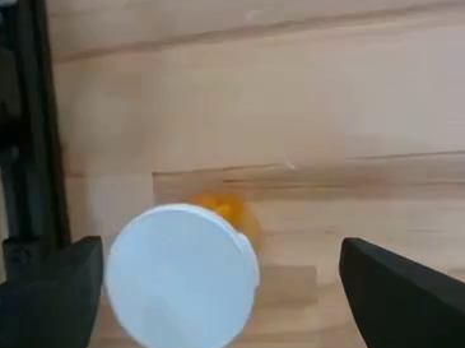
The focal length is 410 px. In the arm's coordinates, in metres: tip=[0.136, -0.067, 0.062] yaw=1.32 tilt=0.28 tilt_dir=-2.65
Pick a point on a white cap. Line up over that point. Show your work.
White cap: at (182, 281)
Spot straight below the gripper: (227, 243)
Offset right in the picture ≈ -0.014 m
Offset up in the picture ≈ -0.013 m
Picture right, in the arm's axes = (cos(yaw), sin(yaw)) = (cos(1.32), sin(1.32)) = (0.248, 0.969)
Picture up, in the arm's axes = (-sin(yaw), cos(yaw)) = (-0.969, 0.248)
Move = offset right × picture right + offset up × picture up = -0.014 × (0.248, 0.969) + (-0.013) × (-0.969, 0.248) = (0.009, -0.017) m
Target = tip + move = (0.136, -0.067) + (0.009, -0.017) = (0.145, -0.084) m
Length of the move = √(0.009² + (-0.017)²) = 0.019 m
Lined up to begin with (within 0.02 m)? 0.019 < 0.02, so yes
